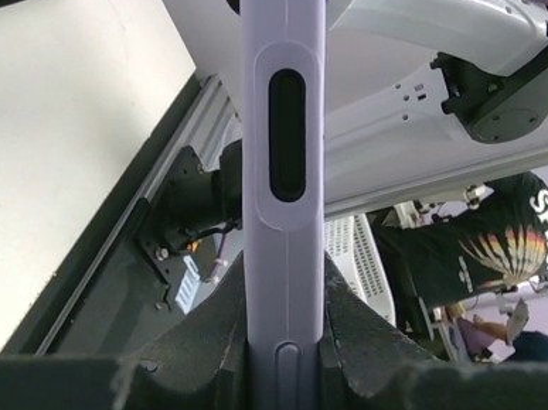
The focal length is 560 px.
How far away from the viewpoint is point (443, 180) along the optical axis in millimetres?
894

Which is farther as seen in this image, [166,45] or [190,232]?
[166,45]

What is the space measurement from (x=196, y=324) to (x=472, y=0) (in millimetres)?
346

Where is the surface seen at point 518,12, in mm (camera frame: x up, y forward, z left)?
(138, 387, -175)

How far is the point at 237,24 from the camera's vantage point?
2.685 ft

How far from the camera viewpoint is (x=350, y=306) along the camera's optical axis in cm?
10.1

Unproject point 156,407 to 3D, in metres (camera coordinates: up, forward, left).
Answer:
(-0.016, 0.045, 0.009)

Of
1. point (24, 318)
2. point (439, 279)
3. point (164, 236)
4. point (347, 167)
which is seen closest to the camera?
point (24, 318)

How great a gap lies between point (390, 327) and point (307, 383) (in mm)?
16

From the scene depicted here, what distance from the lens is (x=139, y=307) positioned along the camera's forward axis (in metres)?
0.543

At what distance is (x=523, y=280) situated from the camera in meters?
2.022

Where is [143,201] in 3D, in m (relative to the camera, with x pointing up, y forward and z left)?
(0.004, 0.596, 0.138)

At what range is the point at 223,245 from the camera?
72.9 centimetres

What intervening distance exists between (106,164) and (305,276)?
50.6 cm

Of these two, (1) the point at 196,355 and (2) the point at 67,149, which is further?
(2) the point at 67,149

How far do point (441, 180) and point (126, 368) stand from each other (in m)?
0.902

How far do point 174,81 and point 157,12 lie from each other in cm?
9.7

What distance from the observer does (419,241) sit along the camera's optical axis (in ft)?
6.684

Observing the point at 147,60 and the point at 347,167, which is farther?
the point at 147,60

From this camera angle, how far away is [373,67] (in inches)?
33.23

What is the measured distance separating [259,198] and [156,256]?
0.519 metres

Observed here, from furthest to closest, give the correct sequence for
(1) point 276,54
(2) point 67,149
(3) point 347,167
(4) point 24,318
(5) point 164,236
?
1. (5) point 164,236
2. (3) point 347,167
3. (2) point 67,149
4. (4) point 24,318
5. (1) point 276,54

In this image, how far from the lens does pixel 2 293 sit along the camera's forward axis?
40.5 centimetres
